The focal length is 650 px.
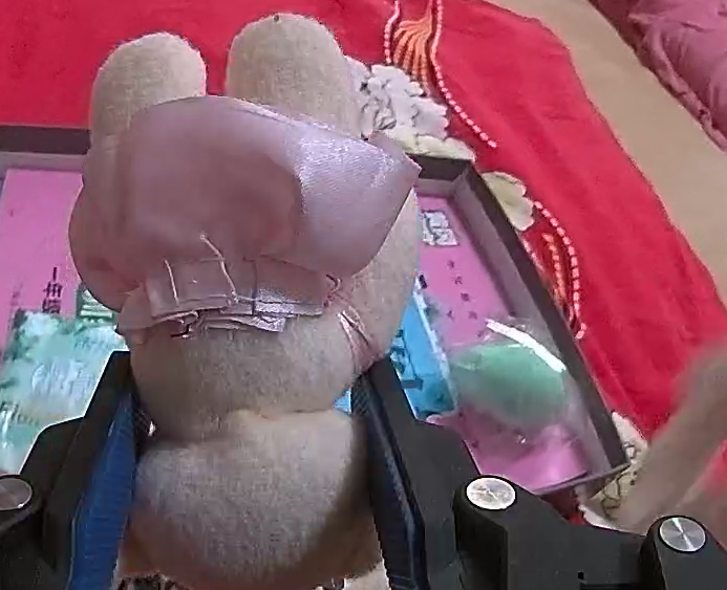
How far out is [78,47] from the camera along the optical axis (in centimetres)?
39.9

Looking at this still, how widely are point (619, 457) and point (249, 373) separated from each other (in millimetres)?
247

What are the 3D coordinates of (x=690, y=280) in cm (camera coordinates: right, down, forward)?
(26.0, -0.3, 46.7)

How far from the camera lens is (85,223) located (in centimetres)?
10.5

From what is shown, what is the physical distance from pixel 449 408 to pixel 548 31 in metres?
0.535

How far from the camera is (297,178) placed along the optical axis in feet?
0.313

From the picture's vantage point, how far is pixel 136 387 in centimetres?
10.5

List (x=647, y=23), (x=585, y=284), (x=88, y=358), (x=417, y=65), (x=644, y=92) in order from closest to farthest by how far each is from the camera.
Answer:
(x=88, y=358) < (x=585, y=284) < (x=417, y=65) < (x=644, y=92) < (x=647, y=23)

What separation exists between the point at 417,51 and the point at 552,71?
17.2cm

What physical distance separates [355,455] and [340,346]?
0.73 inches

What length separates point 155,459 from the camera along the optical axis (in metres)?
0.101

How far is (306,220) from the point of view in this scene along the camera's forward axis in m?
0.098

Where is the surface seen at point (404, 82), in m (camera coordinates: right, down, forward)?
(0.037, -0.173, 0.514)

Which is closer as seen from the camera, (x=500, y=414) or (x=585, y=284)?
(x=500, y=414)

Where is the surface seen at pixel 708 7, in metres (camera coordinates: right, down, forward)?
(0.526, -0.390, 0.788)

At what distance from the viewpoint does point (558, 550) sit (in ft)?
0.243

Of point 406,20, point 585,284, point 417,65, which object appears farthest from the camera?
point 406,20

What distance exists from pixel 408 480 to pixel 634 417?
1.064ft

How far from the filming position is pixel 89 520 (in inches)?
2.95

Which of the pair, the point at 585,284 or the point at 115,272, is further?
the point at 585,284

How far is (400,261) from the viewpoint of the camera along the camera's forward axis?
11.8 centimetres

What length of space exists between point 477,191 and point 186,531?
0.349 metres

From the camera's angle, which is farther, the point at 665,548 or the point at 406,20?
the point at 406,20
